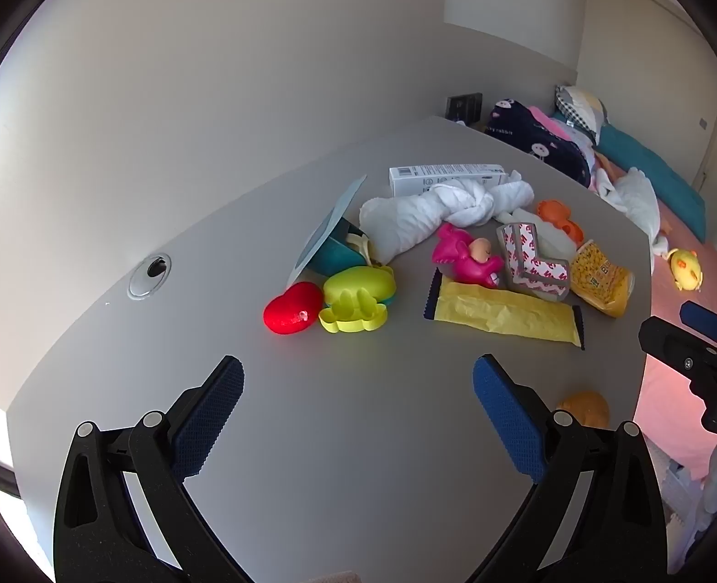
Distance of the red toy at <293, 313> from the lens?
18.4 centimeters or so.
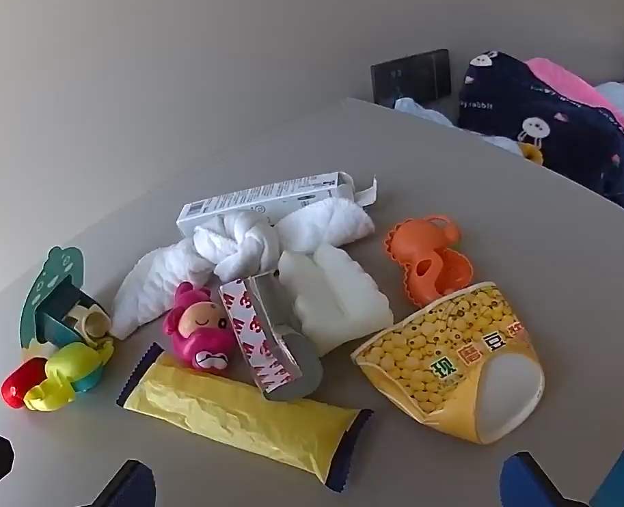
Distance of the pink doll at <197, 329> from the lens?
23.4 centimeters or so.
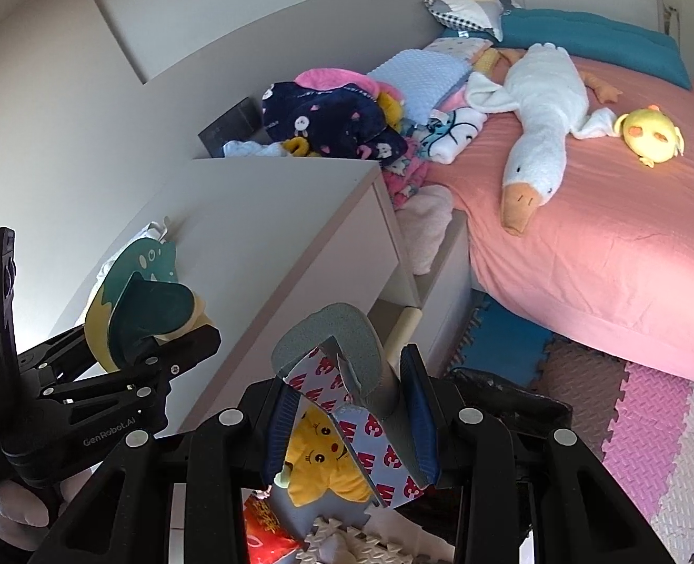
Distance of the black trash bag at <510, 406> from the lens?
68.5 centimeters or so.
